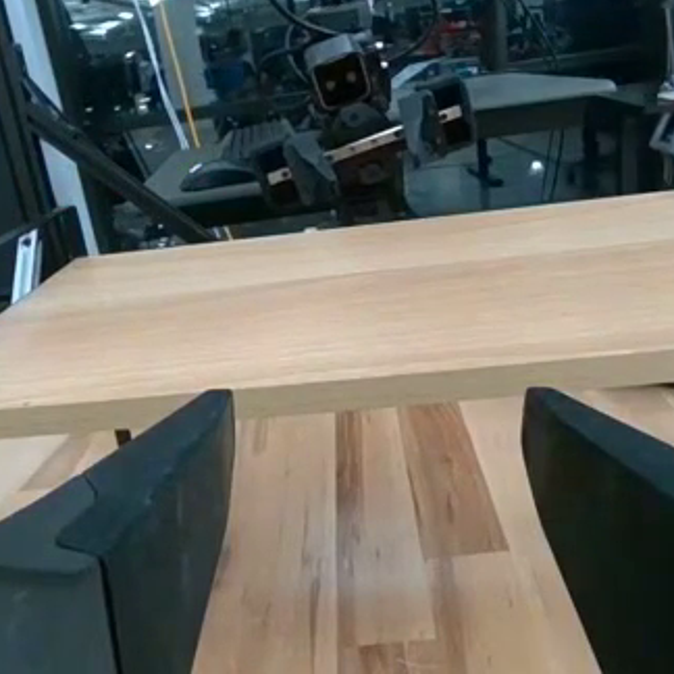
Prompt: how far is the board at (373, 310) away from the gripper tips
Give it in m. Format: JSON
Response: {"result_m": 0.158}

